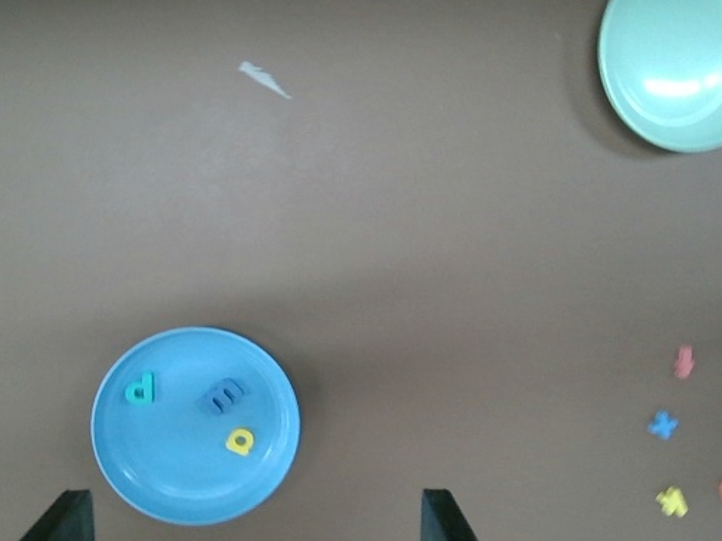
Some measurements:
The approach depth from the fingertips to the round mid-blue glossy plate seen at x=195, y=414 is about 381 millimetres.
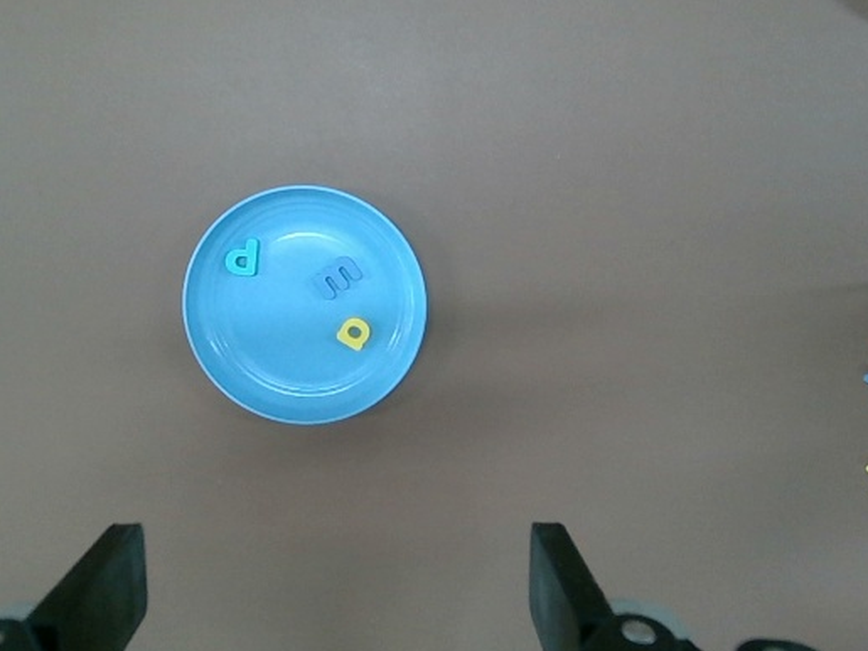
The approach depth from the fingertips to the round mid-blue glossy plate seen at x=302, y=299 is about 389 millimetres.
